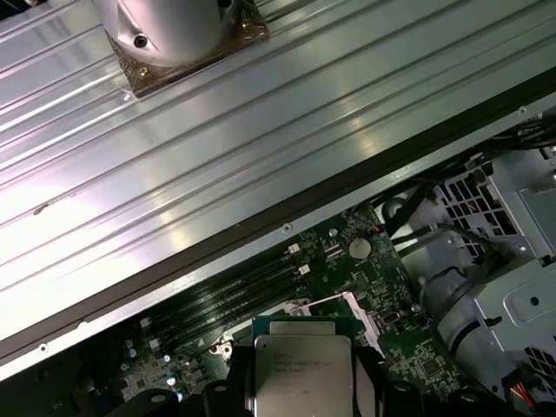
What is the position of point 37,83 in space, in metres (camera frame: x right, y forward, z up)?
(-0.268, 0.379, 0.144)

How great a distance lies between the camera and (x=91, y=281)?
1.156 feet

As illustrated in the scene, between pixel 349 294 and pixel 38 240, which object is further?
pixel 38 240

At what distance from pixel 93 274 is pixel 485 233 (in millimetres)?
374

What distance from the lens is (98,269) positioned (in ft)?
1.159

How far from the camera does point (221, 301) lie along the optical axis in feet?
1.038

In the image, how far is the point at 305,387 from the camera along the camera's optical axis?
14.0cm

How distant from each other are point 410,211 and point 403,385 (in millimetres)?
246

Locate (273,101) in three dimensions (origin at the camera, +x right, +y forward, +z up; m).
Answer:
(-0.005, 0.367, 0.120)

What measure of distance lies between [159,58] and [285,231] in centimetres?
27.4

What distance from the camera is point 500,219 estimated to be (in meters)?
0.255

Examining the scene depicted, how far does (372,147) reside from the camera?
0.358 m

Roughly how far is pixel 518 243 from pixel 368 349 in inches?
7.02

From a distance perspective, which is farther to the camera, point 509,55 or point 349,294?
point 509,55

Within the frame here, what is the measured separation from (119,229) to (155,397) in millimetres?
289

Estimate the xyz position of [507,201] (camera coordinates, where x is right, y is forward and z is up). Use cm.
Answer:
(16.3, 24.1, 0.9)

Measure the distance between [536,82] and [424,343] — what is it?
22.7 centimetres

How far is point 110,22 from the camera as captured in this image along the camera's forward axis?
32.6 centimetres

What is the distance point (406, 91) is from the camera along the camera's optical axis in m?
0.363

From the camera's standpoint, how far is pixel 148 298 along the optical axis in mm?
174

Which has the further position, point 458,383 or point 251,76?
point 251,76
